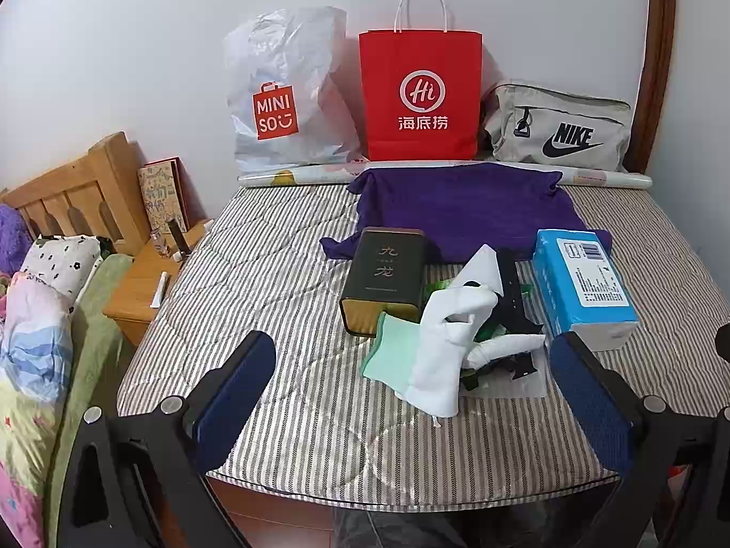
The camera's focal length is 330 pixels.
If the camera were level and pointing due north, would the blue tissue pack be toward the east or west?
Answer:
East
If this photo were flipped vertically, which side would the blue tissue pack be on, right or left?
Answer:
Right
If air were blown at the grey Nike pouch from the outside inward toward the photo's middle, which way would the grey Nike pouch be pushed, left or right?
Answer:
Left
